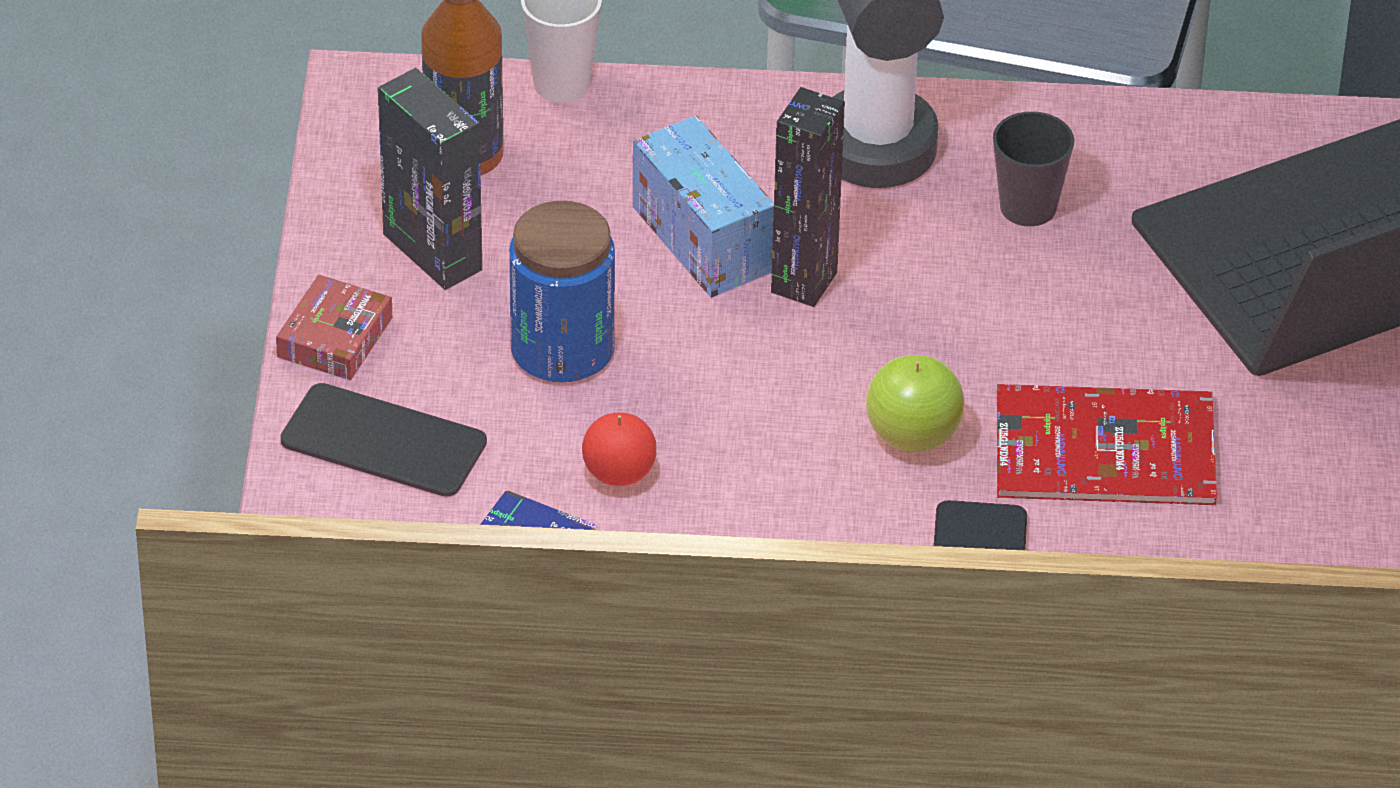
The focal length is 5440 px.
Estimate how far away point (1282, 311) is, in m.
4.51
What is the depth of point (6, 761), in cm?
547.6
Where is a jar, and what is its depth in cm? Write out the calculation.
Location: (562, 291)
Edge pixels: (562, 200), (562, 381)
Apparent size = 381 - 200 = 181 px
Real size ≈ 15.5 cm
Distance = focal length · real size / apparent size = 5440 · 15.5 / 181 = 465.9 cm
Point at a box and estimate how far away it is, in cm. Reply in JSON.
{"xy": [430, 178], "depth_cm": 458.9}
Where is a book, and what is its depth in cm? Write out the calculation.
Location: (1105, 444)
Edge pixels: (997, 440), (1214, 448)
Apparent size = √((1214 - 997)² + (448 - 440)²) = 217 px
Real size ≈ 18.1 cm
Distance = focal length · real size / apparent size = 5440 · 18.1 / 217 = 453.8 cm
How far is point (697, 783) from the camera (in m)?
4.07
